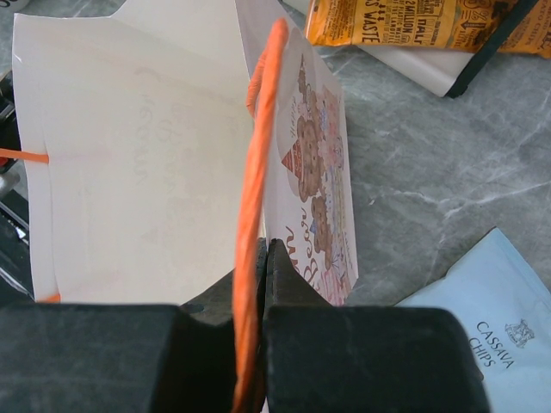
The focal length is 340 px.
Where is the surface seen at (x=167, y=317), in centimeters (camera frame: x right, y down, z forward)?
(-1.1, 1.1, 3.4)

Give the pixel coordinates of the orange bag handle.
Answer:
[258,129]

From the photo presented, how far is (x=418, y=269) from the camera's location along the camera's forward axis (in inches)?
15.67

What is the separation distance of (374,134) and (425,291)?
0.189m

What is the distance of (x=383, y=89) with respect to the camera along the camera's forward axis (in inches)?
15.90

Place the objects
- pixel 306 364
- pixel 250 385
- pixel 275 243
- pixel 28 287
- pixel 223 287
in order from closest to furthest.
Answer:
pixel 306 364, pixel 250 385, pixel 223 287, pixel 275 243, pixel 28 287

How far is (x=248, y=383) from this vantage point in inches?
2.70

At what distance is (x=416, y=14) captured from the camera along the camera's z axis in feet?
1.120

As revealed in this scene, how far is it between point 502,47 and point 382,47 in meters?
0.122

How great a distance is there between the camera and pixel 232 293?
8.7cm

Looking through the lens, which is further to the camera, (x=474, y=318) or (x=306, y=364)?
(x=474, y=318)

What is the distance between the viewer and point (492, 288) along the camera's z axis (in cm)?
35.8

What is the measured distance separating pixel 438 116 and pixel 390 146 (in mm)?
65

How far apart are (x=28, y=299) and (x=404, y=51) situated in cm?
59.0

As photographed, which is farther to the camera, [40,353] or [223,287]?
[223,287]

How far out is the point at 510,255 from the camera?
362 mm

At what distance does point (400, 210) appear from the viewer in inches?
15.80

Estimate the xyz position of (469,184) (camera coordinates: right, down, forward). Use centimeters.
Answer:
(21.7, -2.3, 38.9)
